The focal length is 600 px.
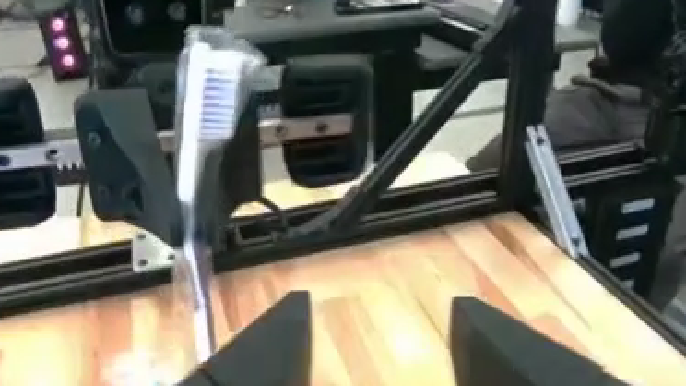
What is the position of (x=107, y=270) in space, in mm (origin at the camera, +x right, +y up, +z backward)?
(-265, -88, -663)

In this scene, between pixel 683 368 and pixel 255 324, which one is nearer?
pixel 255 324

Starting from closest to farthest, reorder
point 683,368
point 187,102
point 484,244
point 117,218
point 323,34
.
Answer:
1. point 187,102
2. point 117,218
3. point 683,368
4. point 484,244
5. point 323,34

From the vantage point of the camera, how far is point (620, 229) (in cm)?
85.1

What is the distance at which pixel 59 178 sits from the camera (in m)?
0.26

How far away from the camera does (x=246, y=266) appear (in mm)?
689

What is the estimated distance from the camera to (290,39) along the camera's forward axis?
1.23m

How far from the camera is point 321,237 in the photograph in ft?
2.33

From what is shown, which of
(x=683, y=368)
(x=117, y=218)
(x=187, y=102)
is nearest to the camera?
(x=187, y=102)

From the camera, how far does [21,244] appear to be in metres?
0.73

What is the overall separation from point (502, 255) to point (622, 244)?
0.955 ft

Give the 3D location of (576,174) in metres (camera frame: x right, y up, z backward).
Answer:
(0.330, 0.025, -0.854)

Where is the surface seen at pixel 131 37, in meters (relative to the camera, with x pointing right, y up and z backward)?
(-0.092, 0.067, -0.258)

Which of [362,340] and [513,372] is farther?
[362,340]

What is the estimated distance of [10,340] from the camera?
59.0cm

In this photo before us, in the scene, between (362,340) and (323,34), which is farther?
(323,34)

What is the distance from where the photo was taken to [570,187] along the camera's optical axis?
31.15 inches

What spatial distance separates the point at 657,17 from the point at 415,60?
70.6cm

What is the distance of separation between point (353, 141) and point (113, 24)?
0.12m

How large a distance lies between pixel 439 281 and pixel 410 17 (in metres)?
0.76

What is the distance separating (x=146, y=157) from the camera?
8.90 inches

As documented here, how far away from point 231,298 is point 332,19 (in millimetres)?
793
